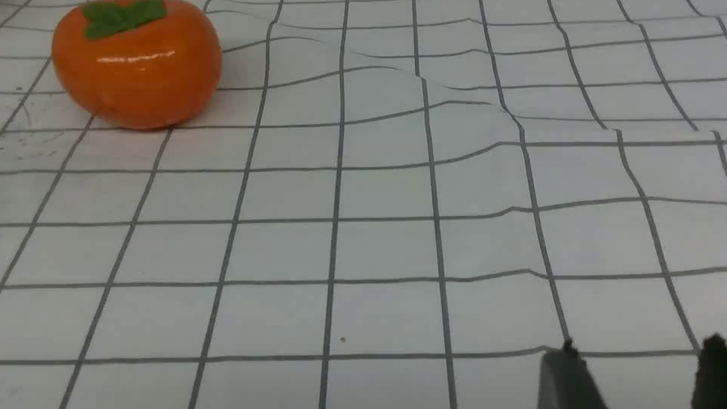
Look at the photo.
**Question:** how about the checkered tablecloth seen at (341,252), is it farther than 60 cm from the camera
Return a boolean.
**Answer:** false

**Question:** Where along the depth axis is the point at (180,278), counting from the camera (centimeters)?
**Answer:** 29.8 cm

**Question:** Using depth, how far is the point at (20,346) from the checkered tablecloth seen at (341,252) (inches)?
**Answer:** 5.3 in

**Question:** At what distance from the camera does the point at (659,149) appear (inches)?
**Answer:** 13.6 in

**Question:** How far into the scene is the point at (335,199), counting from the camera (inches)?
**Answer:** 13.1 in

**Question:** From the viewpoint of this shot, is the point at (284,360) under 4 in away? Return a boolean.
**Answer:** false

